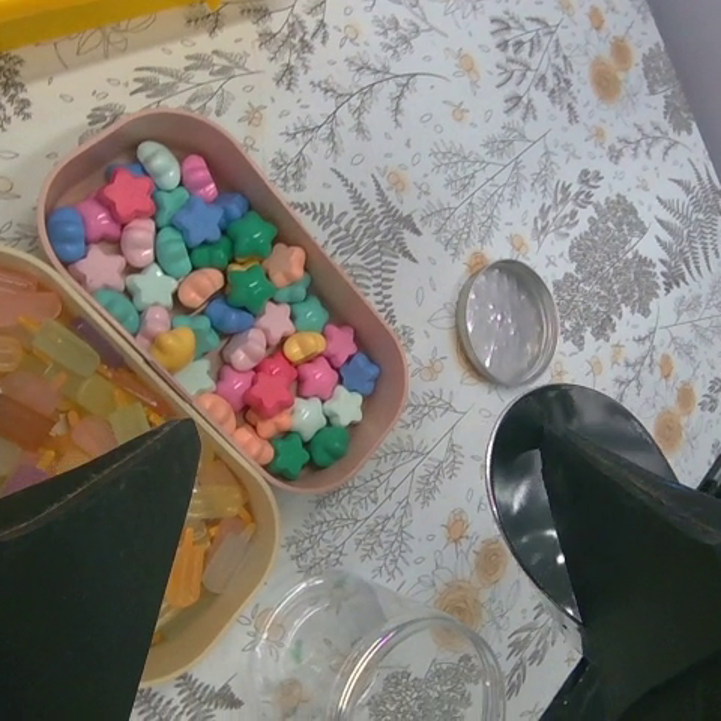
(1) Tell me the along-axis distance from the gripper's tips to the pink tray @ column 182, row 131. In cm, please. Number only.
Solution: 17.6
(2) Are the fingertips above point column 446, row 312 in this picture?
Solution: no
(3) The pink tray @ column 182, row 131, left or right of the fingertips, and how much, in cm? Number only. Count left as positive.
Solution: +8.8
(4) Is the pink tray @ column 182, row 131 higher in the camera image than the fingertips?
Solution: yes
